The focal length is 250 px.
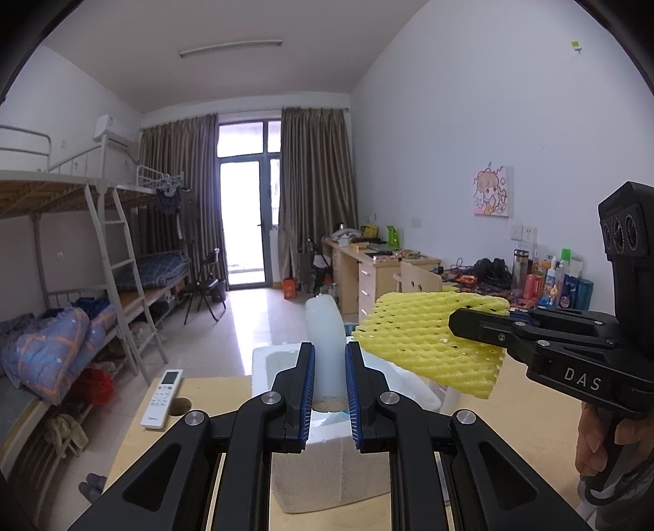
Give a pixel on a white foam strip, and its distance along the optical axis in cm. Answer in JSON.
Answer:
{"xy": [324, 339], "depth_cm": 13.1}

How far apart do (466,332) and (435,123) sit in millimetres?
2047

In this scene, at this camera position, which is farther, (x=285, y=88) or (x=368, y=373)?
(x=285, y=88)

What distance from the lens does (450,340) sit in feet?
0.497

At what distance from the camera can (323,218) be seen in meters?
3.568

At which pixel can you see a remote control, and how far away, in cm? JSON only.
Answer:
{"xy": [162, 392], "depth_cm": 39.4}

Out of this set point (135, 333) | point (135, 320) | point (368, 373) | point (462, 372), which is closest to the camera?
point (368, 373)

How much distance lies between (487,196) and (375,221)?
1848mm

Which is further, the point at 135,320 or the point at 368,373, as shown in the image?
the point at 135,320

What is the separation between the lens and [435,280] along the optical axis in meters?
0.949

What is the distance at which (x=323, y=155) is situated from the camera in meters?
3.336

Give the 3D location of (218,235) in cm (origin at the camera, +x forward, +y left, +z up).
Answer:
(335.5, 160.7, 71.4)

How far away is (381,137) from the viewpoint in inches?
98.83

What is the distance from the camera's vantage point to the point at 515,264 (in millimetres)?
933

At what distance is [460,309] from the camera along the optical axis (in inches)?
5.75

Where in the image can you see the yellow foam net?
(429,339)

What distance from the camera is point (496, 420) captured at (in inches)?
12.93

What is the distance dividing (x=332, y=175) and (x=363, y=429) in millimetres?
3758

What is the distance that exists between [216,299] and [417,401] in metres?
3.299

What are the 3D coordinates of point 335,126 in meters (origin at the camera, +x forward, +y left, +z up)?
(3.269, -0.096, 2.396)
